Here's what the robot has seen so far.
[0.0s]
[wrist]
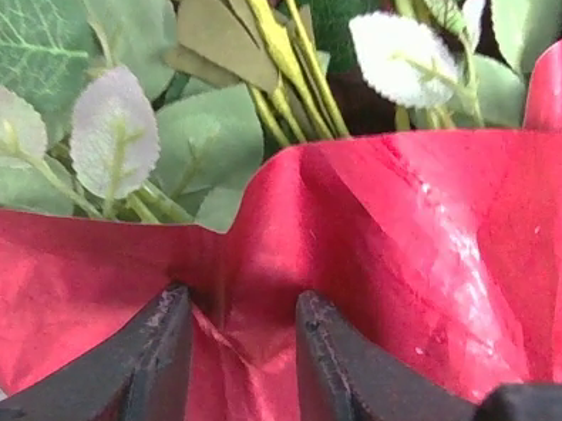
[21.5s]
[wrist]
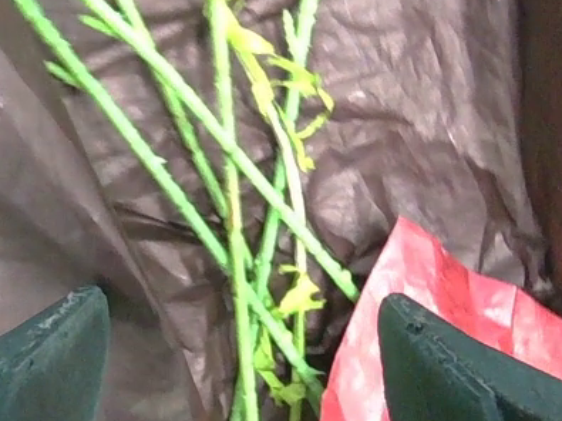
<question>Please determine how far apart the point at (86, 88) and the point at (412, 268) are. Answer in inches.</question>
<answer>5.1</answer>
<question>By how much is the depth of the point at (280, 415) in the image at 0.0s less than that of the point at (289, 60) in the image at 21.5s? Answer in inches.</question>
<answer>3.0</answer>
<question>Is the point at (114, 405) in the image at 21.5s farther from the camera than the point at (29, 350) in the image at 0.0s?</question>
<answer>yes</answer>
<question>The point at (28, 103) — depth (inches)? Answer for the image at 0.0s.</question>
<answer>5.3</answer>
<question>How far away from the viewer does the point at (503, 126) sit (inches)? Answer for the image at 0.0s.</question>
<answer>6.7</answer>
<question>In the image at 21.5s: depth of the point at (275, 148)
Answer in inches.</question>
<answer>8.8</answer>
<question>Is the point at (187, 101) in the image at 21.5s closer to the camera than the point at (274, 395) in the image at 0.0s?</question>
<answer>no</answer>
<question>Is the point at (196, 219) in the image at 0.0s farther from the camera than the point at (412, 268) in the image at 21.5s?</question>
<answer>no</answer>
